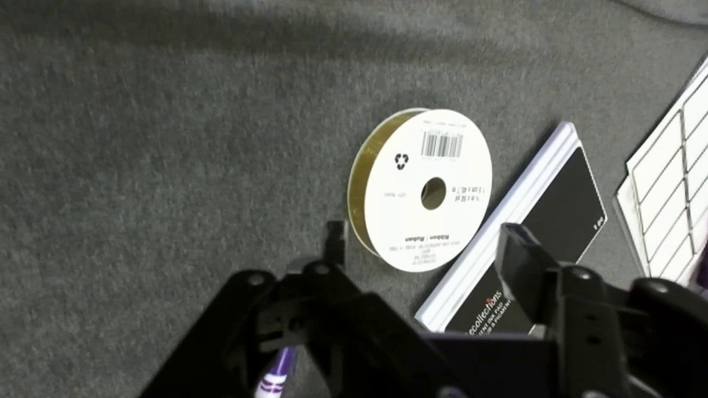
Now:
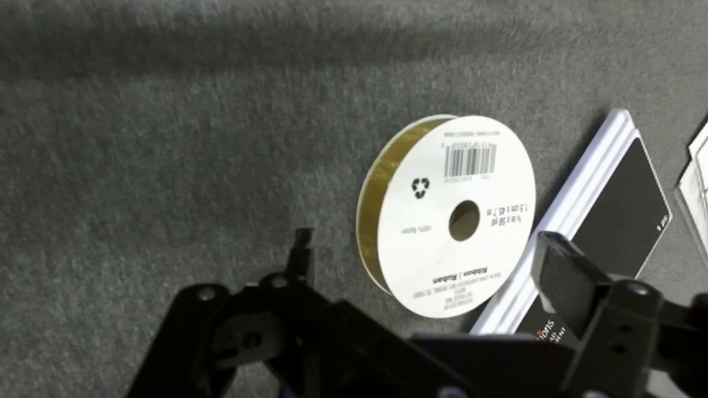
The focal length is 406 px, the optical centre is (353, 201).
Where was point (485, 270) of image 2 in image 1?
[447, 237]
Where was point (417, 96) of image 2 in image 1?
[404, 91]
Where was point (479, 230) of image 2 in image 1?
[445, 202]
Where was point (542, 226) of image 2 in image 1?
[497, 212]
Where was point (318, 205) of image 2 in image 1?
[320, 168]
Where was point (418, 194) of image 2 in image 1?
[399, 166]
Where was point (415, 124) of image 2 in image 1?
[400, 112]
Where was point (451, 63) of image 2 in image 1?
[433, 68]
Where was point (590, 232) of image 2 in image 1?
[536, 221]
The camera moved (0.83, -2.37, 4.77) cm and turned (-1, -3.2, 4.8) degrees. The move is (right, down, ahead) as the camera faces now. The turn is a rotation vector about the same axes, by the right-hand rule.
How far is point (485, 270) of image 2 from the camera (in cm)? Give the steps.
In image 1: (447, 237)
Lens distortion: small
Without the rotation = (447, 237) rotated by (1, 3.2, -4.8) degrees = (474, 221)
Shift in y = 221 - 270 = -49 px
Pixels from centre = 221 - 201 = 20 px
Depth = (focal length * move down - pixels from centre * move ahead) / shift = (406 * (-2.37) - 20 * 4.77) / (-49) = (-962.22 - 95.4) / (-49) = -1057.62 / (-49) = 21.6 cm
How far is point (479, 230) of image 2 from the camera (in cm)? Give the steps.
In image 1: (445, 202)
Lens distortion: small
Without the rotation = (445, 202) rotated by (1, 3.2, -4.8) degrees = (469, 186)
Shift in y = 186 - 230 = -44 px
Pixels from centre = 186 - 201 = -15 px
Depth = (focal length * move down - pixels from centre * move ahead) / shift = (406 * (-2.37) - (-15) * 4.77) / (-44) = (-962.22 - (-71.55)) / (-44) = -890.67 / (-44) = 20.2 cm
